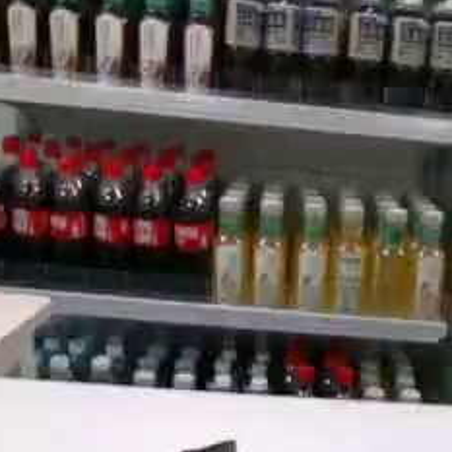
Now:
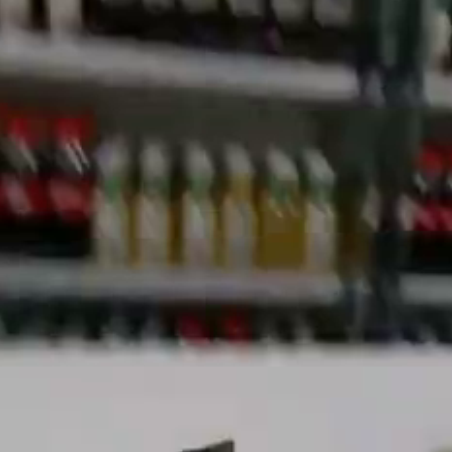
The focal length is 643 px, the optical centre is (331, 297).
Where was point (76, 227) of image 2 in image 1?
[196, 263]
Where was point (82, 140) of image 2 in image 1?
[206, 181]
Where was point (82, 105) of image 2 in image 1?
[203, 147]
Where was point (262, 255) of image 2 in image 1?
[371, 293]
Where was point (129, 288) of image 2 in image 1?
[242, 323]
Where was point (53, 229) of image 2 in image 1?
[174, 264]
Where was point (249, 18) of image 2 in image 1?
[369, 71]
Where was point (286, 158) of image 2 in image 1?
[395, 202]
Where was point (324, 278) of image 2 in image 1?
[431, 318]
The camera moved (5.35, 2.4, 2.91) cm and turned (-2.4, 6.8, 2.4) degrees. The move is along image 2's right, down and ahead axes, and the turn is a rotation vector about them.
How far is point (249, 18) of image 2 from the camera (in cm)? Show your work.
Same point in image 1: (369, 71)
Lens distortion: small
Corrected for the turn = (369, 71) rotated by (2.4, -6.8, -2.4) degrees = (282, 40)
Parallax in x = 282 - 249 = 33 px
Pixels from centre = 282 - 331 = -49 px
Depth = (focal length * move right - pixels from centre * move ahead) / parallax = (643 * 5.35 - (-49) * 2.91) / 33 = (3440.05 - (-142.59)) / 33 = 3582.64 / 33 = 108.6 cm
